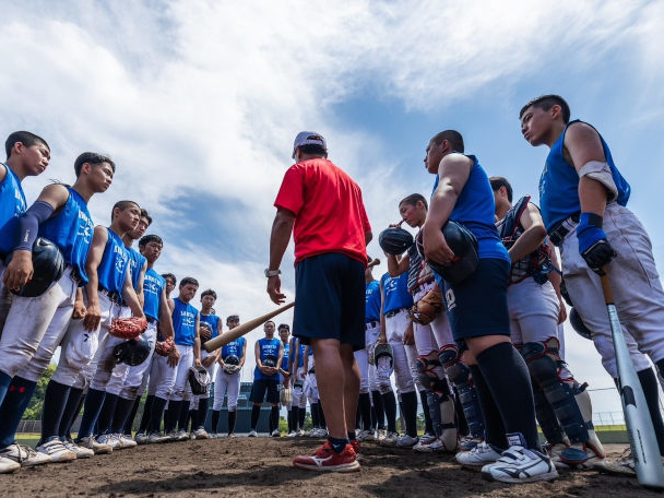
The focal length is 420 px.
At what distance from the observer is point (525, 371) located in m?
2.51

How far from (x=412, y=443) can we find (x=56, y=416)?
13.5ft

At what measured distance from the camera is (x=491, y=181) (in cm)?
468

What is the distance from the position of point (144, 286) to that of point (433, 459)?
16.2 ft

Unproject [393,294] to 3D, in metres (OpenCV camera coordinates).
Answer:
(0.93, 0.69, 6.50)

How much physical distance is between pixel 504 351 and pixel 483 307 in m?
0.27

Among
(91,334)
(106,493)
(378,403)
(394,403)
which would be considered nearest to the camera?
(106,493)

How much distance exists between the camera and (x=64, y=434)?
443 centimetres

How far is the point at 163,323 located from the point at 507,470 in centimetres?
584

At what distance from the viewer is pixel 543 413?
3.19m

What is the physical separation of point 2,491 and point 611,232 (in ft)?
12.0

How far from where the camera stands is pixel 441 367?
15.7 ft

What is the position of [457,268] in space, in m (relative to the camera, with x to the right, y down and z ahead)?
(0.75, 0.12, 2.61)

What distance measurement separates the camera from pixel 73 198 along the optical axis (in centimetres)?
363

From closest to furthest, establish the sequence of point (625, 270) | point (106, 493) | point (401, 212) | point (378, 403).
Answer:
point (106, 493) → point (625, 270) → point (401, 212) → point (378, 403)

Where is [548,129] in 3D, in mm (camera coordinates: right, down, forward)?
(1653, -919, 3341)

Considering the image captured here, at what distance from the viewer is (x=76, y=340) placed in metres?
3.81

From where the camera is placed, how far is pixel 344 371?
303cm

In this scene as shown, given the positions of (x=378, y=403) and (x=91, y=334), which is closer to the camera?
(x=91, y=334)

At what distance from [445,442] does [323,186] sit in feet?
10.0

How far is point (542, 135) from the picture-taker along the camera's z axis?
3.37 meters

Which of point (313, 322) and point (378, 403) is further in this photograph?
point (378, 403)

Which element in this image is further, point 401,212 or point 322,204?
point 401,212
